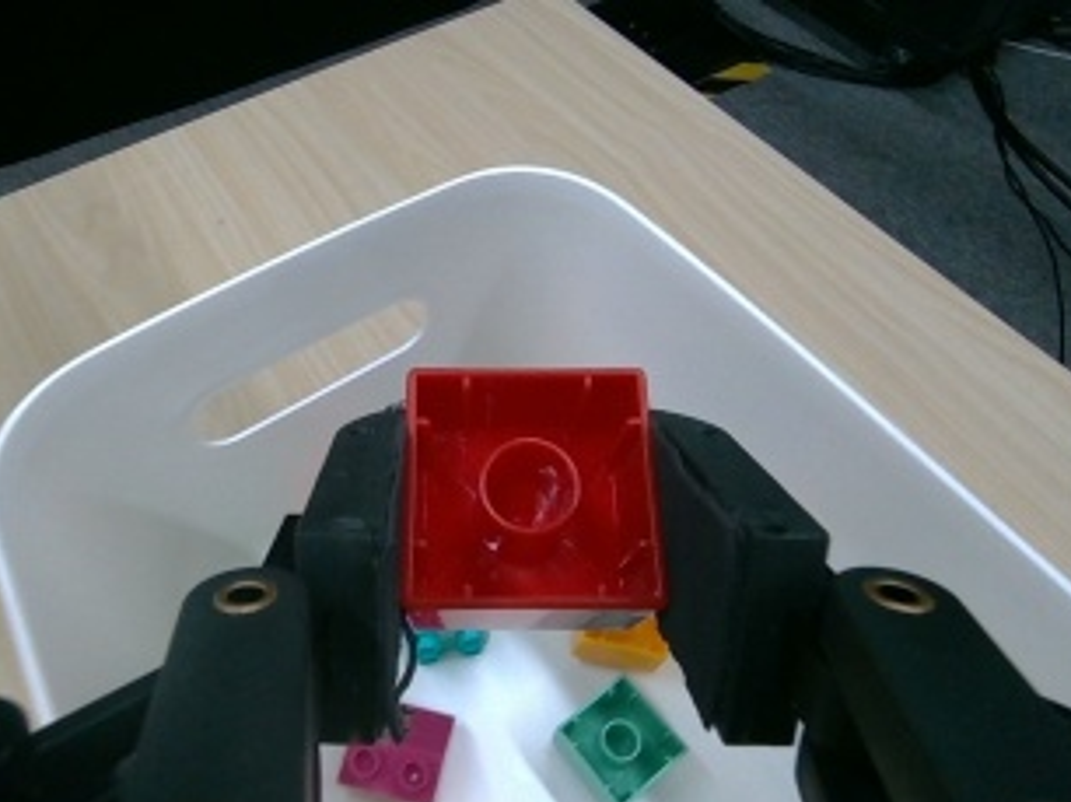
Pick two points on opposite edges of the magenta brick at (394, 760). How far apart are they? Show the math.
Actual size ≈ 3.0 cm
Opposite edges: (385, 795), (411, 704)
Size in pixels = sqrt((411 - 385)^2 + (795 - 704)^2) = 95 px
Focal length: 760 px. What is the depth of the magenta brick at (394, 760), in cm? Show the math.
Depth = focal length * actual size / size in pixels = 760 * 3.0 / 95 = 24.0 cm
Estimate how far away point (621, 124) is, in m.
0.46
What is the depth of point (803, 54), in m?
1.48
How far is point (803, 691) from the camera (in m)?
0.07
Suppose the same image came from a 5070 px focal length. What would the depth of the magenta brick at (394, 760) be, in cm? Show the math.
Depth = focal length * actual size / size in pixels = 5070 * 3.0 / 95 = 160.1 cm
